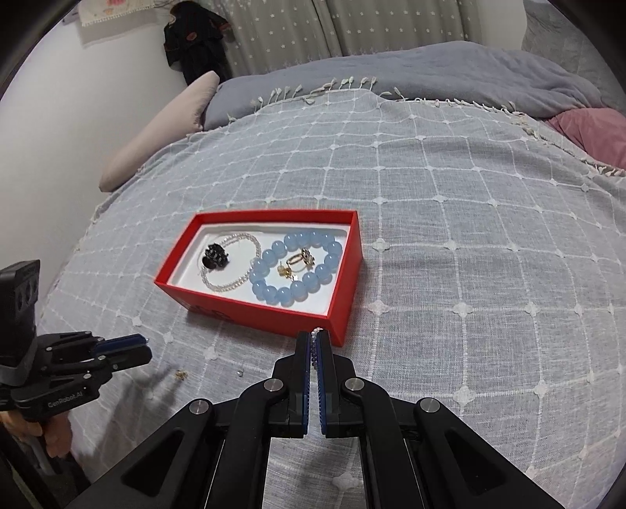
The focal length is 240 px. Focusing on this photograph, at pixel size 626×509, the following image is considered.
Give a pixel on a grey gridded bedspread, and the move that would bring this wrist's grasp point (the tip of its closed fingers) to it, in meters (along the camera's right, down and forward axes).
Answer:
(449, 242), offset (0.130, -0.069, 0.077)

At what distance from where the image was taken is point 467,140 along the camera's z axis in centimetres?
26.2

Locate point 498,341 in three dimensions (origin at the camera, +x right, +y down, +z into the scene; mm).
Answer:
(144, 51, 143)

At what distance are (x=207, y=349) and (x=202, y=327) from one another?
28mm

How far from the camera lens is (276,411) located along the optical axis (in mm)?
69

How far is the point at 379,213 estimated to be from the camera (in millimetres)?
249

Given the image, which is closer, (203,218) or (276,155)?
(203,218)

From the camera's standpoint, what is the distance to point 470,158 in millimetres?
264

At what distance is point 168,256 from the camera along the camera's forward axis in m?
0.212

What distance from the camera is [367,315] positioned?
0.623 feet

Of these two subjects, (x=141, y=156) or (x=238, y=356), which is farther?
(x=141, y=156)

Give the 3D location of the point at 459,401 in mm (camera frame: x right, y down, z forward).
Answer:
(102, 88, 131)

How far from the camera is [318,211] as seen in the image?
0.192m

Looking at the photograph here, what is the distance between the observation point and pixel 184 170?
0.501 meters

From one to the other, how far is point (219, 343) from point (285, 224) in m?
0.127

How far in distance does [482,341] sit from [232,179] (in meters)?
0.420

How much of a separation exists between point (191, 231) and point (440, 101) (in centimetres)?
59.8

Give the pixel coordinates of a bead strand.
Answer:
[313, 345]

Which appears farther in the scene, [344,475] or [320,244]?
[320,244]
